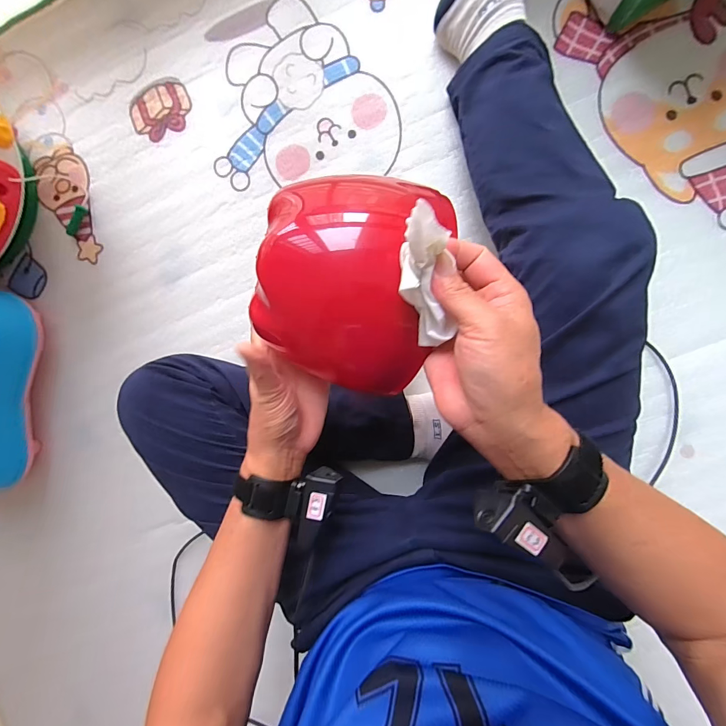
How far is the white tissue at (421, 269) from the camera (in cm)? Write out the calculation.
Opposite edges: (421, 199), (429, 347)
Physical size ≈ 10.1 cm
Size in the image = √((429 − 421)² + (347 − 199)²) = 148 px
Focal length ≈ 360 px
Distance = focal length × physical size / size in the image = 360 × 10.1 / 148 = 24.6 cm
